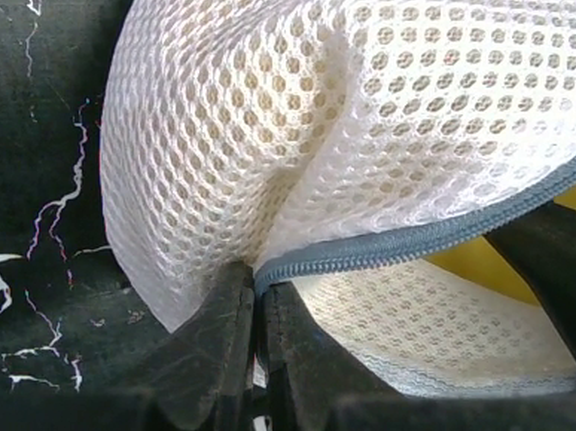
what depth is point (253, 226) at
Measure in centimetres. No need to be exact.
13 cm

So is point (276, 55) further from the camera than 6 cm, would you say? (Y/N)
Y

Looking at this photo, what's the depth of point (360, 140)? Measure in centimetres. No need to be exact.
11 cm

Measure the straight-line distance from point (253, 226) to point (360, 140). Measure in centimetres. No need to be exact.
3 cm

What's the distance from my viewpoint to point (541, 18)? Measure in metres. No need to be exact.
0.11 m

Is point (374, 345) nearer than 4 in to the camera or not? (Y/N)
N

